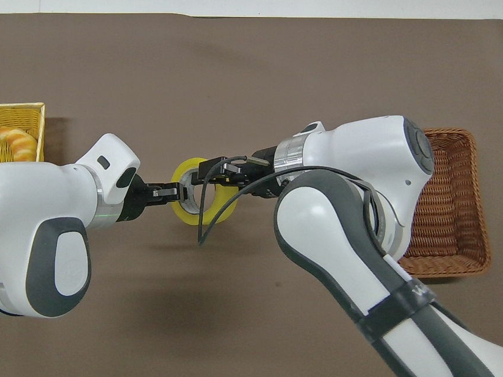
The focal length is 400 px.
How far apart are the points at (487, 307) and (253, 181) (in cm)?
64.3
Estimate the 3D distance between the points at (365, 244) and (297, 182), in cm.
9.2
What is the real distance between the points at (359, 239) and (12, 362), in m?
0.77
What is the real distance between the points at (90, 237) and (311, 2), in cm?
73.3
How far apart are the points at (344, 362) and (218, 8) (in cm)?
81.9
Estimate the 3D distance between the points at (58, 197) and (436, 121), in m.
0.82
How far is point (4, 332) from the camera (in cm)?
81.8
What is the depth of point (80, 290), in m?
0.46
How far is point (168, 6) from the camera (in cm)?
93.5
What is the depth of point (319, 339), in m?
0.84
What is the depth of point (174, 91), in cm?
90.6
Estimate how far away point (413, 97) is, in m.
0.90
